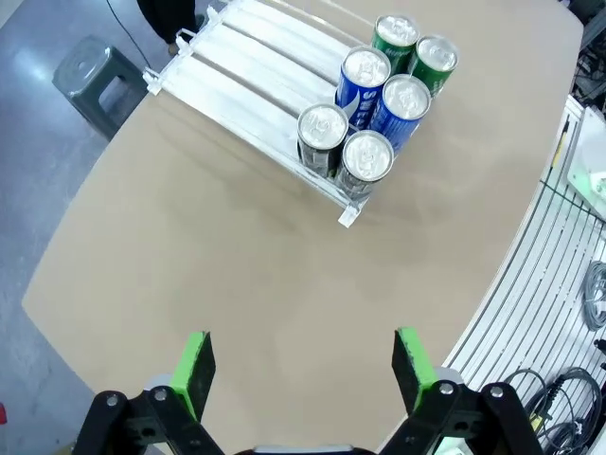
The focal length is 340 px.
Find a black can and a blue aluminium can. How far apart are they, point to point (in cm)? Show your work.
Black can: pixel (323, 125), depth ~ 33.7 cm
Blue aluminium can: pixel (404, 101), depth ~ 32.1 cm
Offset in the image plane ~ 8.6 cm
Depth offset = 33.7 - 32.1 = 1.6 cm
Straight-line distance = sqrt(offset in the image plane**2 + depth offset**2) = sqrt(8.6**2 + 1.6**2) = 8.7 cm
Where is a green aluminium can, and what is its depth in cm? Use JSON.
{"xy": [396, 32], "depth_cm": 33.1}
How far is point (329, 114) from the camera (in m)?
0.34
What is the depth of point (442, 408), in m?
0.09
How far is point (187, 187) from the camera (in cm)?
46.0
